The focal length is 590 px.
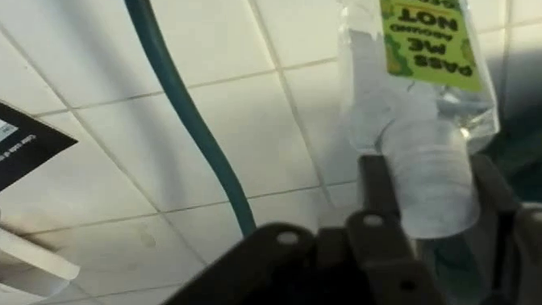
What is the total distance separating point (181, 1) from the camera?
0.254 metres

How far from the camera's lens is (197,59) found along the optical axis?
0.923 feet

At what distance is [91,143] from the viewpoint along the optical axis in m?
0.334

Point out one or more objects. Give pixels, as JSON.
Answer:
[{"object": "clear bottle", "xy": [421, 42]}]

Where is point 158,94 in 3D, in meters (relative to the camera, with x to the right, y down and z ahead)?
(-0.056, -0.030, 0.302)

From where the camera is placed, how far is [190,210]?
1.288 feet

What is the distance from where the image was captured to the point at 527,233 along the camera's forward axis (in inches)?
4.70

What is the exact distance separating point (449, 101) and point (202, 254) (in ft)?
1.020

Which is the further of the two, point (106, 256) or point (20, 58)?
point (106, 256)

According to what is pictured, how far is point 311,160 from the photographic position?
34.9 cm

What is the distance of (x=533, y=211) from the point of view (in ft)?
0.417

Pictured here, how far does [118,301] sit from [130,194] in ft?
0.561

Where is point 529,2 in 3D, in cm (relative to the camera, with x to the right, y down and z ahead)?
(11.4, -6.6, 25.1)

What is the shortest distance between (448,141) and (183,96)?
11.7 cm

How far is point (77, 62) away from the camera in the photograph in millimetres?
284

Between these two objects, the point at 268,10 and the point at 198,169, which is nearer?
the point at 268,10

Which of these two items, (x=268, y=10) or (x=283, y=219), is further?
(x=283, y=219)

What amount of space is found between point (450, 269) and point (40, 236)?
27.1cm
